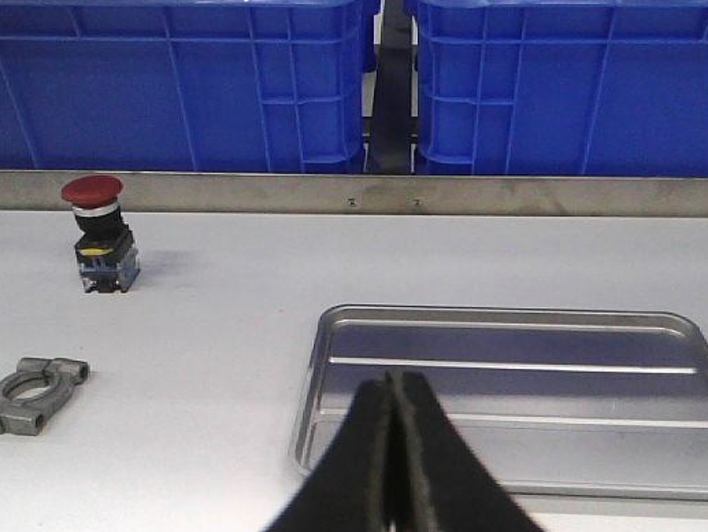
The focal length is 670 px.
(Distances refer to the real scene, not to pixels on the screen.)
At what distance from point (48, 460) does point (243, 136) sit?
30.2 centimetres

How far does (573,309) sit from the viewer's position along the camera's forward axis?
1.483 ft

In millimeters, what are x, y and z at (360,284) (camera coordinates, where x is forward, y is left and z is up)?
(487, -5, -13)

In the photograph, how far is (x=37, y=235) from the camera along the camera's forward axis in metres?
0.57

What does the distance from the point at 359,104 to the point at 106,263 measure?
24.4 cm

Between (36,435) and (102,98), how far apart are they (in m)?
0.29

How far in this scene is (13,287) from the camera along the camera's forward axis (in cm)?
49.9

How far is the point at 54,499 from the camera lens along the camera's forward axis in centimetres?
32.9

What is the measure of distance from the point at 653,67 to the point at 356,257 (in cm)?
26.6

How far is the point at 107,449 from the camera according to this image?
35.6 centimetres

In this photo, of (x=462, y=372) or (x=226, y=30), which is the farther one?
(x=226, y=30)

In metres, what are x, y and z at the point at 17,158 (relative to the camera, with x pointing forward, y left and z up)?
(0.600, 0.292, 0.094)

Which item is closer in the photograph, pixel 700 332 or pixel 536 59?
pixel 700 332

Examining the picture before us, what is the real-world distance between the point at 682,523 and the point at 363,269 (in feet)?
0.89

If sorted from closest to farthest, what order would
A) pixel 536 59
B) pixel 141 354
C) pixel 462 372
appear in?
pixel 462 372
pixel 141 354
pixel 536 59

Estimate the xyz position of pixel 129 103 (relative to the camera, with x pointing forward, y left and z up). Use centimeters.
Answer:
(55.6, 18.3, 13.2)

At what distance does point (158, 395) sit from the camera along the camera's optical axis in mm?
391

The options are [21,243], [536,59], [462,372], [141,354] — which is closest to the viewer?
[462,372]

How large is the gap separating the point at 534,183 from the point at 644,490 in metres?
0.30

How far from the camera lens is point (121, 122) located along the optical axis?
0.57m

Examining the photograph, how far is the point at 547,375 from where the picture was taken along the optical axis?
15.39 inches

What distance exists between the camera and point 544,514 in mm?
311

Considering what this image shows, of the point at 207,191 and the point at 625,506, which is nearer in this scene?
the point at 625,506
